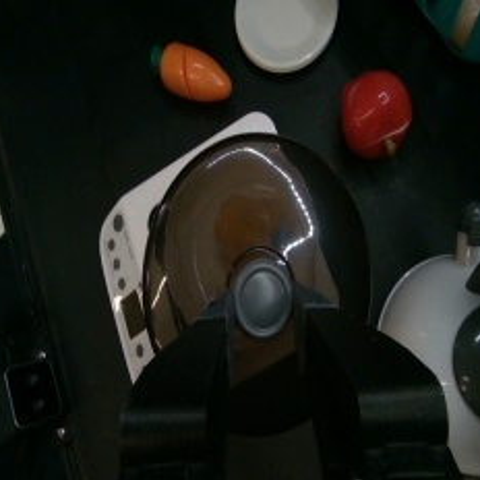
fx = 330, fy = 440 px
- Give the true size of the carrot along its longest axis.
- From one end to the other, the carrot is roughly 9.0 cm.
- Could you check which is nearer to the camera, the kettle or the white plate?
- Comparing the kettle with the white plate, the nearer to the camera is the kettle.
